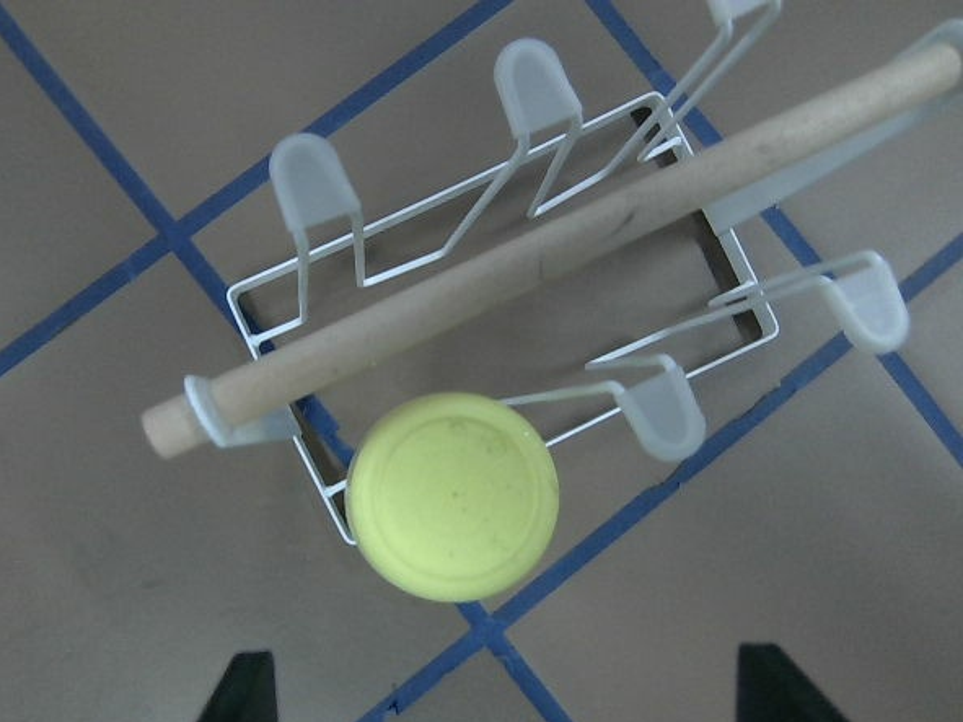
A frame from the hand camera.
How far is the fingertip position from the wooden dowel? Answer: 9.9 centimetres
